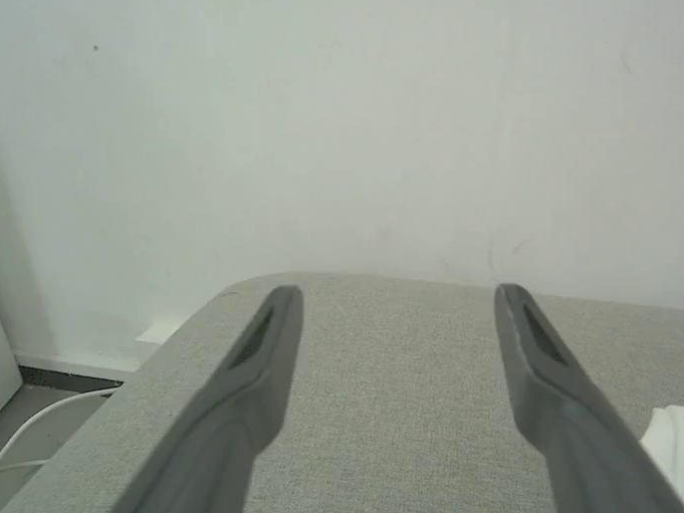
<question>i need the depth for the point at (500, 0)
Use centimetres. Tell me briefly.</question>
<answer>From where the picture was taken, the point at (500, 0) is about 49.1 centimetres away.</answer>
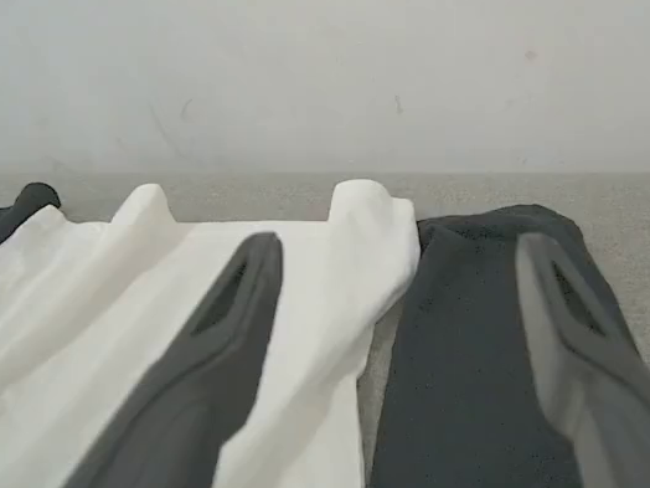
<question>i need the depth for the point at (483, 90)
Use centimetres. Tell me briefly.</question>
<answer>From where the picture was taken, the point at (483, 90) is about 54.6 centimetres away.</answer>
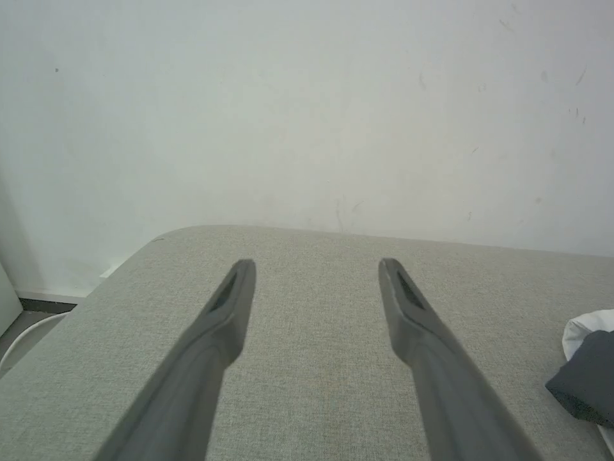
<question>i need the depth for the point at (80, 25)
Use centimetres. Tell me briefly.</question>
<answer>From where the picture was taken, the point at (80, 25) is about 50.7 centimetres away.</answer>
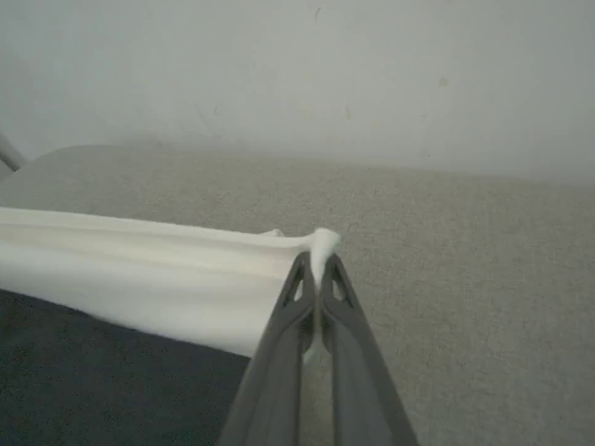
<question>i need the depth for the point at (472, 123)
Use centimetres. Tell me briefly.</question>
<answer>From where the picture was taken, the point at (472, 123) is about 39.4 centimetres away.</answer>
